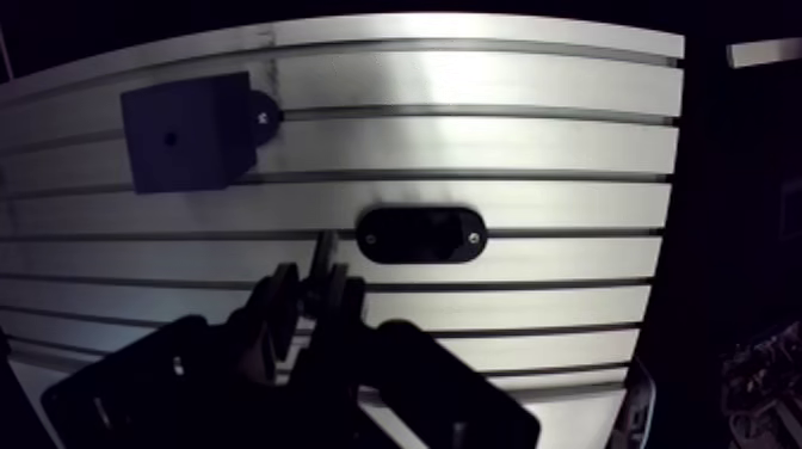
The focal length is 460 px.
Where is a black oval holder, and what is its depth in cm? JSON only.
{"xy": [419, 235], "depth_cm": 35.1}
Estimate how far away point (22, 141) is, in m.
0.346
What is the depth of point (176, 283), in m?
0.406
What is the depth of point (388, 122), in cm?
33.5
